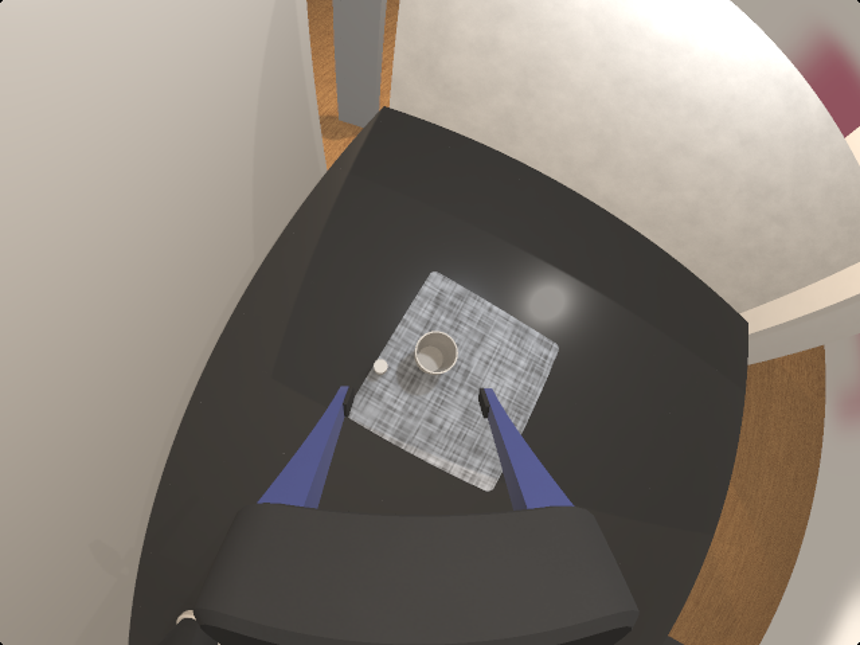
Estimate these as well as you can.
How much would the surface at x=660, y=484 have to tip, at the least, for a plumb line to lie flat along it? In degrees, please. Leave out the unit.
90
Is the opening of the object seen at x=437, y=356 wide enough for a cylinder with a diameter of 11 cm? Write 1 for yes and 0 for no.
0
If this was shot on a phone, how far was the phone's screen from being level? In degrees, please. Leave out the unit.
17
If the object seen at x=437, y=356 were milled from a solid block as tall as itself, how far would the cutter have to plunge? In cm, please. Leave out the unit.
6
